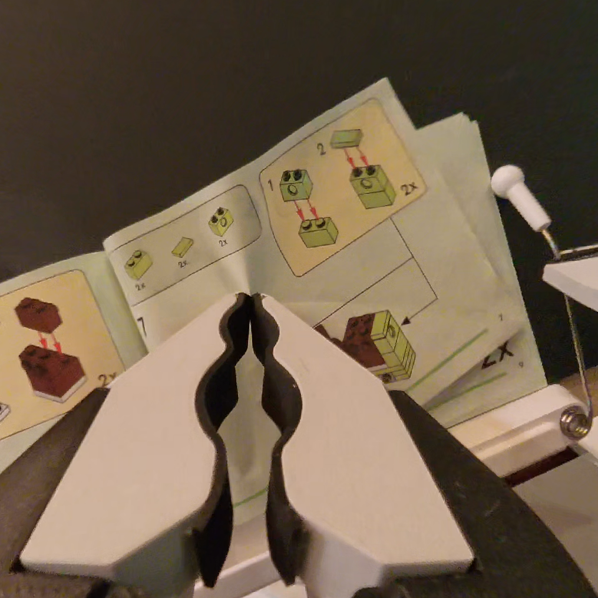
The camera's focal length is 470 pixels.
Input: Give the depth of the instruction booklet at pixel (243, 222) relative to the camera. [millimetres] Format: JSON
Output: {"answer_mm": 162}
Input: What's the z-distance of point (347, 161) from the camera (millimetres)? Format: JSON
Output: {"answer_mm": 172}
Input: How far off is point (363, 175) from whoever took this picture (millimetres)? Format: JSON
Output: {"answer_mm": 173}
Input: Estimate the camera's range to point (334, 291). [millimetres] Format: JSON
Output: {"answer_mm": 169}
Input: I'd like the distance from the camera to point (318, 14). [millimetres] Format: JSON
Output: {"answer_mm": 169}
